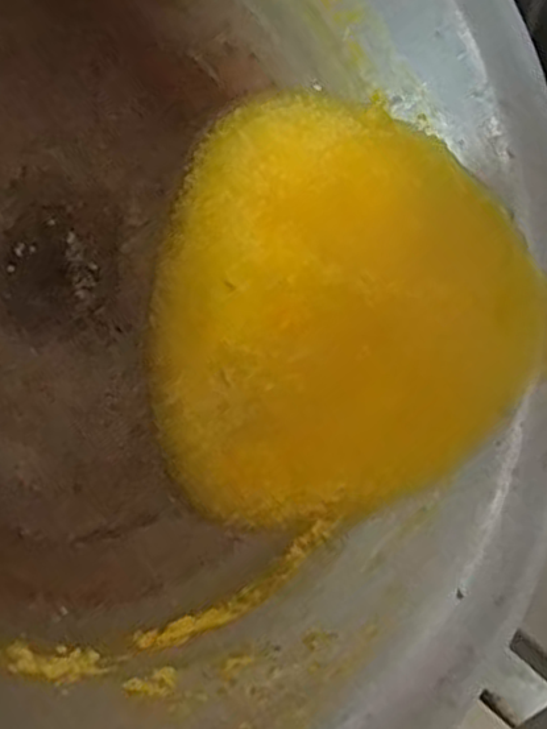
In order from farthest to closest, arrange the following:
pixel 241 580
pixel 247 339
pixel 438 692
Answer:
pixel 247 339 > pixel 241 580 > pixel 438 692

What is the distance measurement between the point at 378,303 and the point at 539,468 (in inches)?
4.06

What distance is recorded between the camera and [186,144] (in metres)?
0.430

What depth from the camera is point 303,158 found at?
16.91 inches

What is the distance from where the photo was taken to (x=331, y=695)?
0.326 metres

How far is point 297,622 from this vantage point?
1.175ft

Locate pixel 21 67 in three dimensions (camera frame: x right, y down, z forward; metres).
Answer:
(-0.108, -0.128, 0.374)

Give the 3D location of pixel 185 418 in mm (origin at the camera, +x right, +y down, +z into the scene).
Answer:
(-40, 23, 413)

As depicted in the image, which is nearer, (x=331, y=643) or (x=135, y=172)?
(x=331, y=643)

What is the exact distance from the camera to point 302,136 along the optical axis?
0.431 meters

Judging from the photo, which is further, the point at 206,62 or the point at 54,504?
the point at 206,62

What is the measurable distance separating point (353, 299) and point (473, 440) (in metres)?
0.084

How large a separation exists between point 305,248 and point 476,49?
0.414 feet

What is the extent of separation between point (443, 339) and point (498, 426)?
0.152ft

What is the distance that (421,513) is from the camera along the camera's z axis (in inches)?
15.47

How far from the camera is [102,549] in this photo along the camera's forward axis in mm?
372

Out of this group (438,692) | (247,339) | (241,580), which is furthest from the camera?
(247,339)

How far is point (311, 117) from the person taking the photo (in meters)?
0.432

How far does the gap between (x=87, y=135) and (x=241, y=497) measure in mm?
179

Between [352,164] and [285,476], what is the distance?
15.4 centimetres

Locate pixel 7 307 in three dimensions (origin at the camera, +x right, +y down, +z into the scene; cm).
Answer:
(-11.2, -2.5, 38.1)

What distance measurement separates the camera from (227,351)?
418 mm
